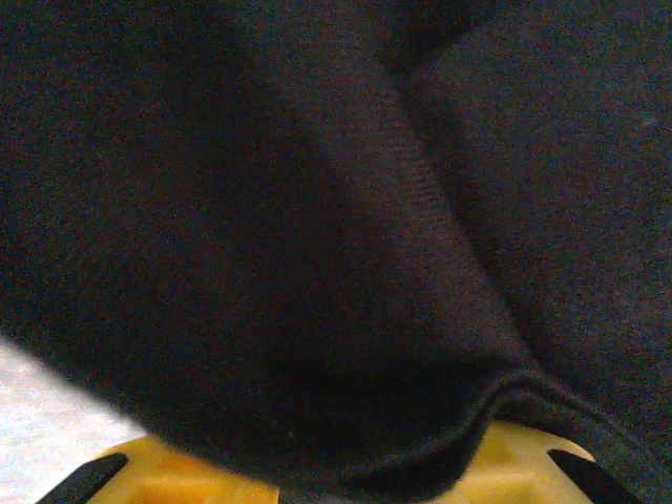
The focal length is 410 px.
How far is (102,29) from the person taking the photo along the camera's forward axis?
0.068 metres

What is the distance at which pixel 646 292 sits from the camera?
0.082 meters

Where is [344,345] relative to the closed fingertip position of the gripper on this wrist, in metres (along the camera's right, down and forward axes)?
(0.001, -0.017, -0.015)

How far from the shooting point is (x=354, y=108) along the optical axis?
0.240 feet

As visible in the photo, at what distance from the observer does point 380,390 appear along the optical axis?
0.258 ft

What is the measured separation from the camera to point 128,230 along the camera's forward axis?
0.236 ft

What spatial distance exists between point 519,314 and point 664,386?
3.5 cm

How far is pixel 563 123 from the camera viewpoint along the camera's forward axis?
3.17 inches

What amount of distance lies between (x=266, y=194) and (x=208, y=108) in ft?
0.061

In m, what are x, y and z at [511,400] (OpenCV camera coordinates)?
(0.033, 0.027, 0.075)

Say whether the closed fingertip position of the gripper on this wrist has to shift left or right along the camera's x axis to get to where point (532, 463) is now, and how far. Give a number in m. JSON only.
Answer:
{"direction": "right", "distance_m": 0.028}

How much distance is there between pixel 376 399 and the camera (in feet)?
0.250

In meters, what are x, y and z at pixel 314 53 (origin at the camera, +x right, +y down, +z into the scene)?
(-0.003, -0.034, 0.071)

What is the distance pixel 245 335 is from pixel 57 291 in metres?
0.032

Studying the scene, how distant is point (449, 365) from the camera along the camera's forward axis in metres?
0.078

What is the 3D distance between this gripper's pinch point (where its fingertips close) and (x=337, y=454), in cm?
2.8

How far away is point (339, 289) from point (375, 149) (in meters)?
0.027

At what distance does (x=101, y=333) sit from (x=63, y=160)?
0.030 metres

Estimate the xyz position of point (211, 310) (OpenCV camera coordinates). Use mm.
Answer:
(-22, 10, 75)

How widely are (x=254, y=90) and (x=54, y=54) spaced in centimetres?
3.3

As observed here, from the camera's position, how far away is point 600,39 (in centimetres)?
7.5
